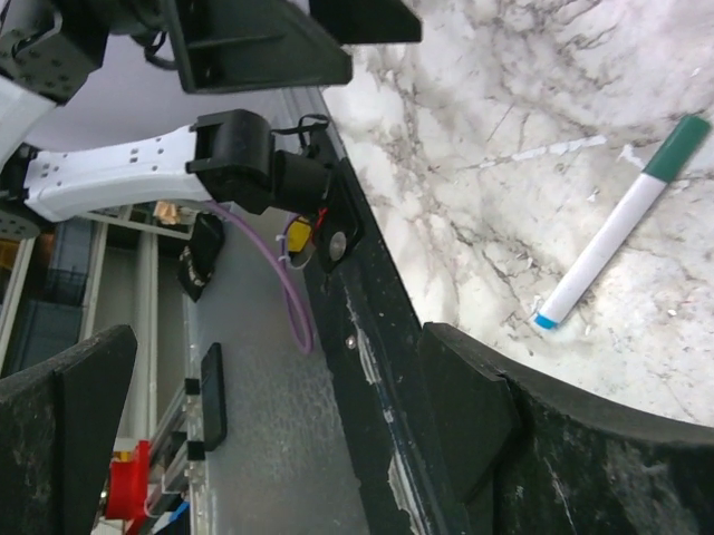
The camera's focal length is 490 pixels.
**Question:** What is the current distance between the fingertips and the green cap? Roughly is fine. Reply in plain English.
**Answer:** 22 cm, roughly.

